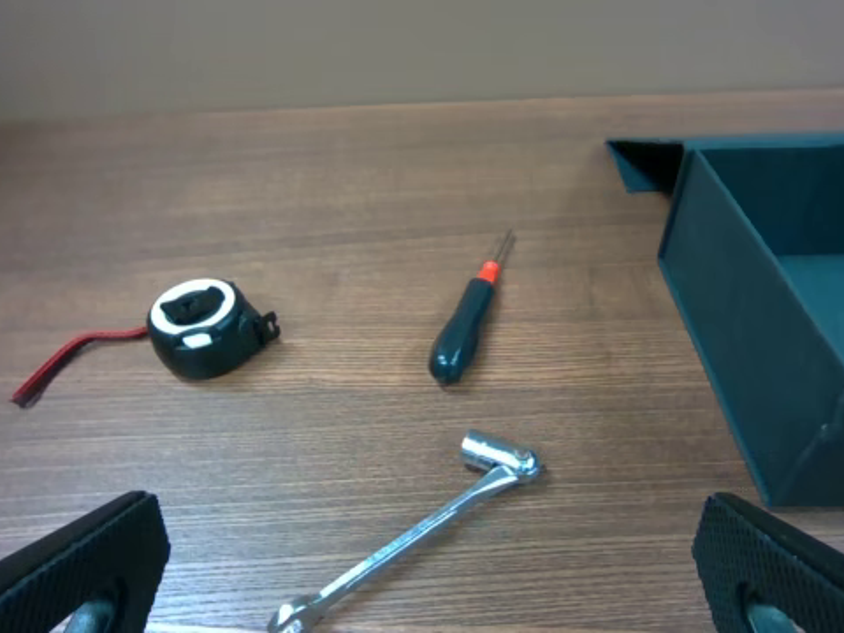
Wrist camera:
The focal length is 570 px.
**Question:** Can you see if the metal socket wrench is left of the fingertips?
**Answer:** no

**Question:** Can you see if the screwdriver is left of the fingertips?
**Answer:** no

**Question:** Depth estimate for the metal socket wrench, please. In millimeters, please. Just the number.
**Answer:** 249

